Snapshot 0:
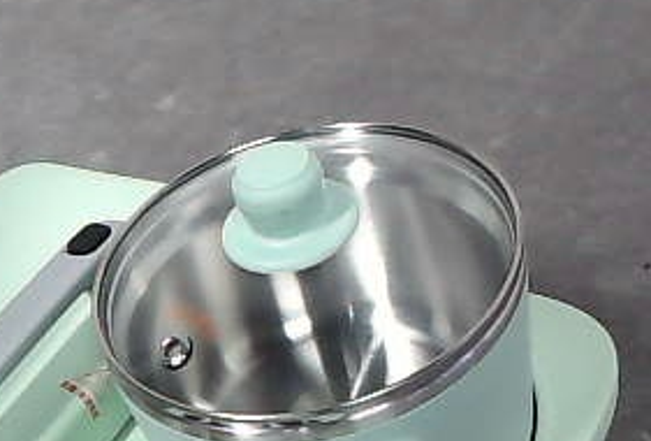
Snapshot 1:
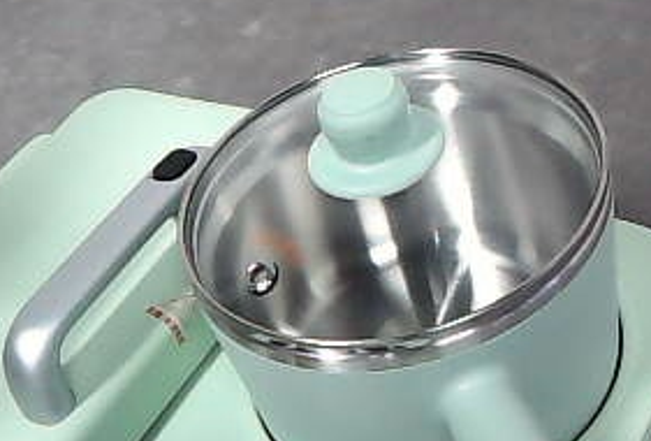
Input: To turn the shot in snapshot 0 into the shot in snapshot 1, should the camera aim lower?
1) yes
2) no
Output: 1
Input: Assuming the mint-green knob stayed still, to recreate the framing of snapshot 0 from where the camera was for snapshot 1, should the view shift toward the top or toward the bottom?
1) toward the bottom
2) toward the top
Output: 2
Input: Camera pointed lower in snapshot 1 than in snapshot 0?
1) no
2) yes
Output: 2
